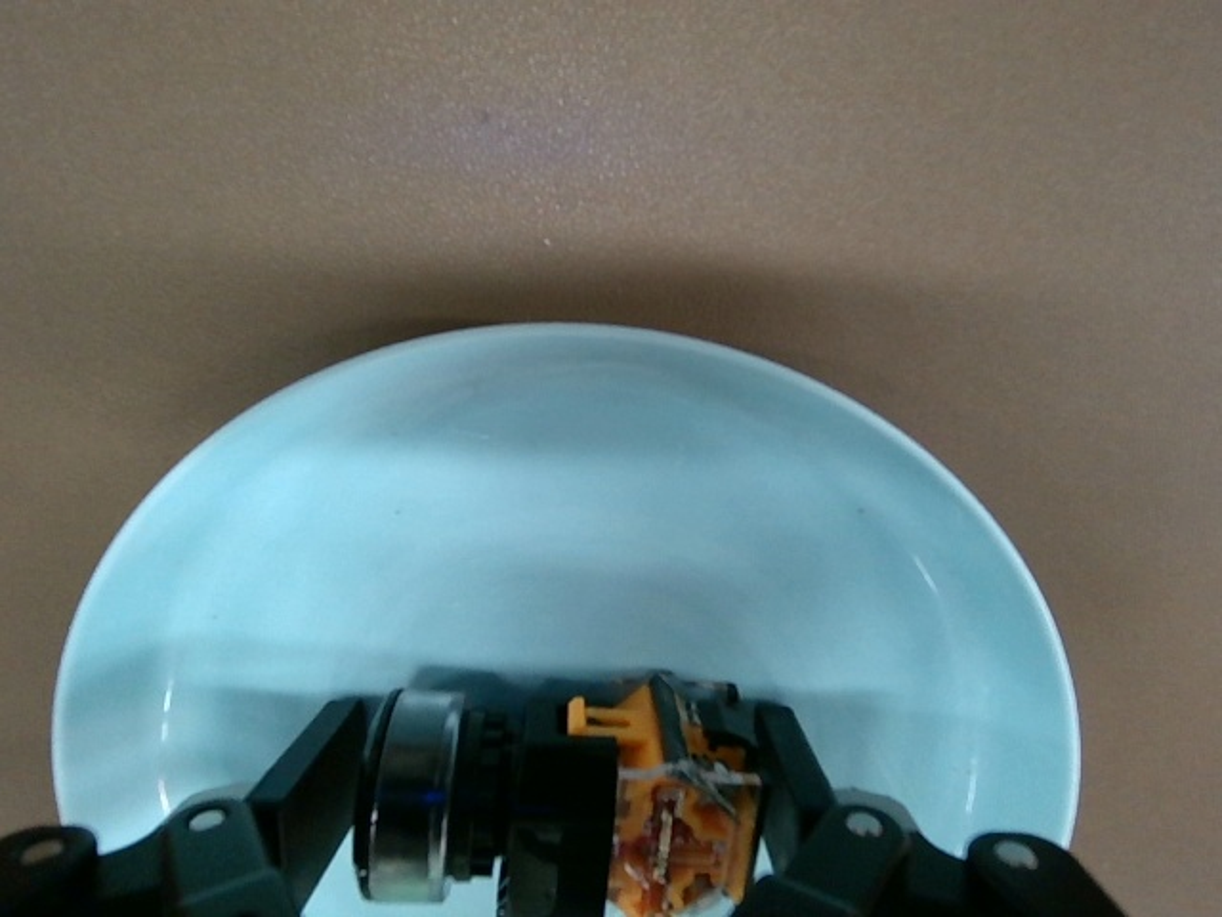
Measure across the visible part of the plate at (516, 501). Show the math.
Real size ~ 15.5 cm
Opposite edges: (89, 586), (1038, 588)
Size in pixels = sqrt((1038 - 89)**2 + (588 - 586)**2) = 949 px
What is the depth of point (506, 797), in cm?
12.2
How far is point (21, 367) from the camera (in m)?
0.13
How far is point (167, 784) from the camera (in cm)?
14.5
